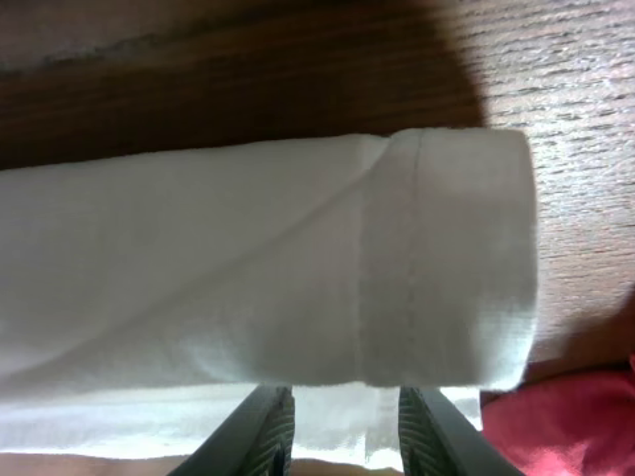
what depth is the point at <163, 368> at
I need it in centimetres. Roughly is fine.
8 cm
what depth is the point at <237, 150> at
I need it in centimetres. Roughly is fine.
8 cm
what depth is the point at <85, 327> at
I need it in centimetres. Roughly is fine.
9 cm
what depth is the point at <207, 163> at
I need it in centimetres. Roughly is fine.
8 cm
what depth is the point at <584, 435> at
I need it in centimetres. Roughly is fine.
14 cm
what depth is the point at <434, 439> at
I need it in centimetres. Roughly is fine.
7 cm
